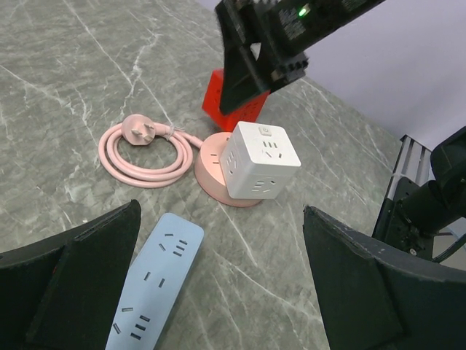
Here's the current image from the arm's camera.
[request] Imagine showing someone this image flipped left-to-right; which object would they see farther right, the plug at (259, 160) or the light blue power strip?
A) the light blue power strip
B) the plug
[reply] A
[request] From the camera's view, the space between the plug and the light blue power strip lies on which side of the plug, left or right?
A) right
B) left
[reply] B
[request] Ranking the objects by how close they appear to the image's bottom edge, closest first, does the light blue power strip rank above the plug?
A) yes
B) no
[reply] A
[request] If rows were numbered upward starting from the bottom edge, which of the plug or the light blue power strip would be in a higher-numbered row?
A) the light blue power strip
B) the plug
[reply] B
